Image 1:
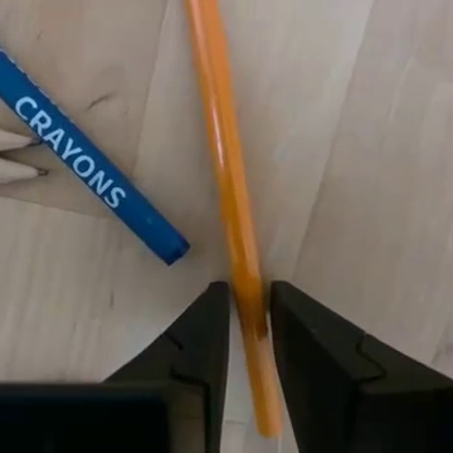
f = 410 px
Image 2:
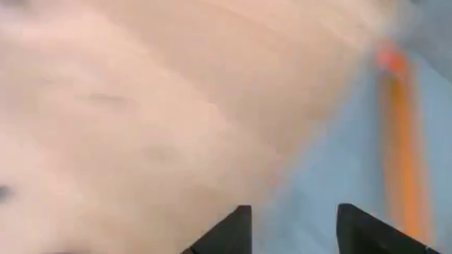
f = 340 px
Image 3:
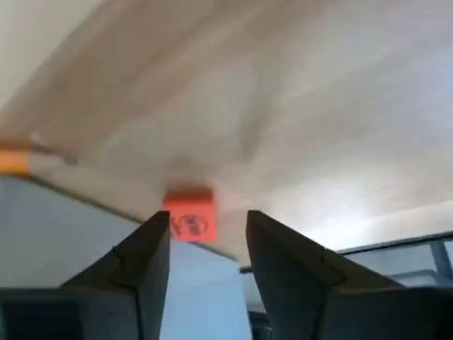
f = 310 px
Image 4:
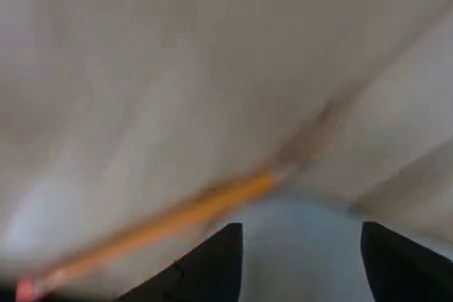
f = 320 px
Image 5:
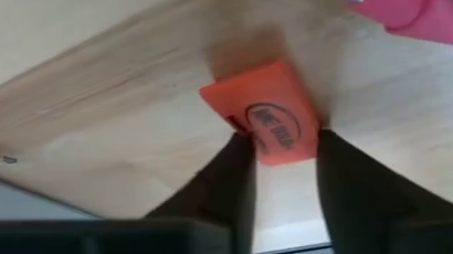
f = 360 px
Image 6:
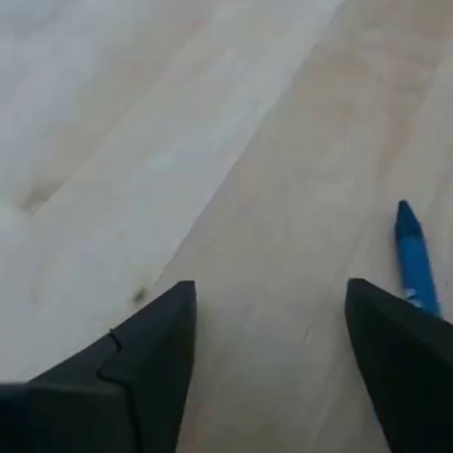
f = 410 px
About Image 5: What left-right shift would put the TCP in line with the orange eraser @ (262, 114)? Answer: 0.3 inches left
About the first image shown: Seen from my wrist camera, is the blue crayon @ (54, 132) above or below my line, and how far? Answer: 1.7 inches up
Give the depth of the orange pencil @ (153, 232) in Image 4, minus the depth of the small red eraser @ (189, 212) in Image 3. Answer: 1.3 inches
